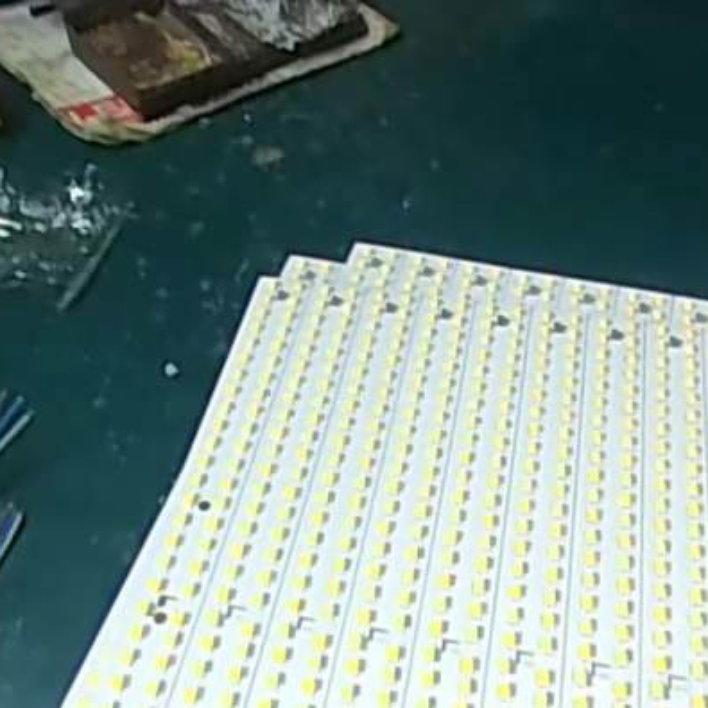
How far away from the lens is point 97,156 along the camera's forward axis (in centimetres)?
40.0

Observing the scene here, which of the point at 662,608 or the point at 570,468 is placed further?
the point at 570,468

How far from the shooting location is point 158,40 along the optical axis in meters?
0.44

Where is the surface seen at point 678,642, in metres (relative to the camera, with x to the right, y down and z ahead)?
(0.079, 0.071, 0.255)

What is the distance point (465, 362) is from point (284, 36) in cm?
18.5

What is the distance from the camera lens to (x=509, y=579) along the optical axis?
26.9 centimetres

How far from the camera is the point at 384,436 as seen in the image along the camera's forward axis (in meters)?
0.30

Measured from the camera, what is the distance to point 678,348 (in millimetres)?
325

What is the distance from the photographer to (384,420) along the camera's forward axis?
0.31 m

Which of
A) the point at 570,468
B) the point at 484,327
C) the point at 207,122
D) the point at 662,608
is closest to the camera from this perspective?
the point at 662,608

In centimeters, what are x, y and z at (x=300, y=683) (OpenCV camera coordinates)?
(-1.3, 7.8, 25.0)

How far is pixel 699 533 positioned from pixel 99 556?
15.9cm

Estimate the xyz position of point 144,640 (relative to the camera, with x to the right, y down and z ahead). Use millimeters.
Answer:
(-51, 70, 260)

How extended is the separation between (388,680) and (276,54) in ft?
0.89

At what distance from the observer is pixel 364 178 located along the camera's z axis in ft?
1.29

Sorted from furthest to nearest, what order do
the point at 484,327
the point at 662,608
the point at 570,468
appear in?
the point at 484,327, the point at 570,468, the point at 662,608

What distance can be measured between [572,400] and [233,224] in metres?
0.14

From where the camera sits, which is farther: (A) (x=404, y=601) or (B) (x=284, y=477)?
(B) (x=284, y=477)

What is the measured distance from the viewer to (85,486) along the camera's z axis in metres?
0.30

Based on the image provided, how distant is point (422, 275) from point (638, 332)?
0.241ft

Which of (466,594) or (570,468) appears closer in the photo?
(466,594)

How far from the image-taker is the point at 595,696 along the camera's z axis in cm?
24.6

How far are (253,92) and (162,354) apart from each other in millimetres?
145
